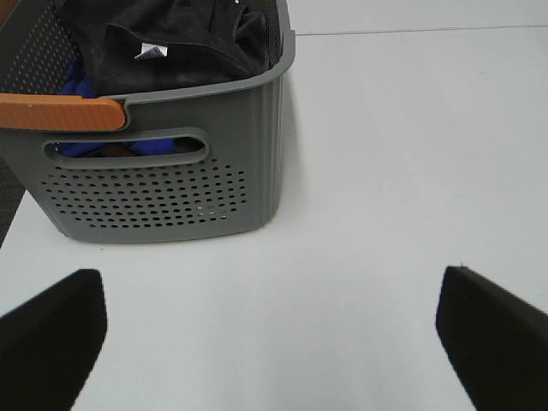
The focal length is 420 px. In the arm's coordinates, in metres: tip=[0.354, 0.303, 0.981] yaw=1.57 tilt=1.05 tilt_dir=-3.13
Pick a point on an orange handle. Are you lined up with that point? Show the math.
Orange handle: at (60, 112)
Going straight down, the gripper lands: below the image
Offset right in the image ≈ -0.139 m
Offset up in the image ≈ 0.162 m
Image right, in the arm's axes = (cos(yaw), sin(yaw)) = (cos(1.57), sin(1.57)) = (0.001, 1.000)
Image up, in the arm's axes = (-sin(yaw), cos(yaw)) = (-1.000, 0.001)
Move = offset right × image right + offset up × image up = -0.139 × (0.001, 1.000) + 0.162 × (-1.000, 0.001) = (-0.162, -0.139) m
Target = tip + move = (0.354, 0.303) + (-0.162, -0.139) = (0.192, 0.164) m
Distance to move = √((-0.162)² + (-0.139)²) = 0.213 m
Lined up (within 0.02 m)? 0.213 ≥ 0.02, so no
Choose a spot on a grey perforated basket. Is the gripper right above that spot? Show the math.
Grey perforated basket: at (155, 193)
Going straight down, the gripper lands: below the image
Offset right in the image ≈ -0.101 m
Offset up in the image ≈ 0.173 m
Image right, in the arm's axes = (cos(yaw), sin(yaw)) = (cos(1.57), sin(1.57)) = (0.001, 1.000)
Image up, in the arm's axes = (-sin(yaw), cos(yaw)) = (-1.000, 0.001)
Move = offset right × image right + offset up × image up = -0.101 × (0.001, 1.000) + 0.173 × (-1.000, 0.001) = (-0.173, -0.101) m
Target = tip + move = (0.354, 0.303) + (-0.173, -0.101) = (0.181, 0.202) m
Distance to move = √((-0.173)² + (-0.101)²) = 0.200 m
Lined up (within 0.02 m)? 0.200 ≥ 0.02, so no
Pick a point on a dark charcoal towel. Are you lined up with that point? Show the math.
Dark charcoal towel: at (167, 44)
Going straight down, the gripper lands: below the image
Offset right in the image ≈ -0.108 m
Offset up in the image ≈ 0.338 m
Image right, in the arm's axes = (cos(yaw), sin(yaw)) = (cos(1.57), sin(1.57)) = (0.001, 1.000)
Image up, in the arm's axes = (-sin(yaw), cos(yaw)) = (-1.000, 0.001)
Move = offset right × image right + offset up × image up = -0.108 × (0.001, 1.000) + 0.338 × (-1.000, 0.001) = (-0.338, -0.108) m
Target = tip + move = (0.354, 0.303) + (-0.338, -0.108) = (0.016, 0.195) m
Distance to move = √((-0.338)² + (-0.108)²) = 0.355 m
Lined up (within 0.02 m)? 0.355 ≥ 0.02, so no
